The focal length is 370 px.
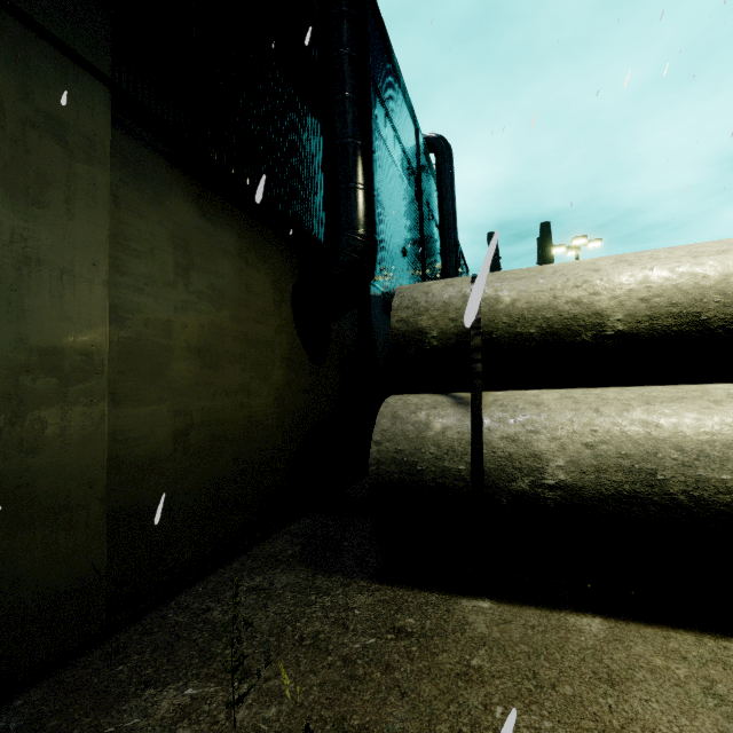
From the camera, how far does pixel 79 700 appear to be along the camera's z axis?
251 cm

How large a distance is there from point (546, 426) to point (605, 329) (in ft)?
4.82

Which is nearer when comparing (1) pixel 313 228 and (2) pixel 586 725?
(2) pixel 586 725

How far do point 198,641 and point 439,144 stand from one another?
74.4 ft

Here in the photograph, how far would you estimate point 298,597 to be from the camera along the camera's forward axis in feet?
12.1

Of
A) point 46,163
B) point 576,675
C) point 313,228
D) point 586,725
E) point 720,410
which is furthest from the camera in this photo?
point 313,228

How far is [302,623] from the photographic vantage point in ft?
10.7

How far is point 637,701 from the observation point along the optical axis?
234cm

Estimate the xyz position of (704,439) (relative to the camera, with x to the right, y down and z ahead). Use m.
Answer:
(2.90, 0.62, 3.14)

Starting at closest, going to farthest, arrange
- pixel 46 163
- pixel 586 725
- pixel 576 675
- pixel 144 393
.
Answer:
pixel 586 725 → pixel 576 675 → pixel 46 163 → pixel 144 393

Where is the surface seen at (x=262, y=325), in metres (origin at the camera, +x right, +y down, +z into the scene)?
(-1.66, -0.65, 5.88)

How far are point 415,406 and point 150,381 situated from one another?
9.78ft

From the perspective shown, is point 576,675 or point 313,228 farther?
point 313,228

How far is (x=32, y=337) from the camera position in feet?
9.29

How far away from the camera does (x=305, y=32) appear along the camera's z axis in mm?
7863

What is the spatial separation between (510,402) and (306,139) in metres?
6.86

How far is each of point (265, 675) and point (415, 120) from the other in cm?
2093

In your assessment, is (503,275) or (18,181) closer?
(18,181)

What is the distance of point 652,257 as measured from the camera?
14.3 feet

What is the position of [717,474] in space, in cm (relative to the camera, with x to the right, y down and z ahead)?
(286, 88, 299)

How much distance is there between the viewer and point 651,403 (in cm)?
355

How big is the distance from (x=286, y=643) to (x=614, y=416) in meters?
3.57

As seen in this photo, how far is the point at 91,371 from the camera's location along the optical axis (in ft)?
10.5
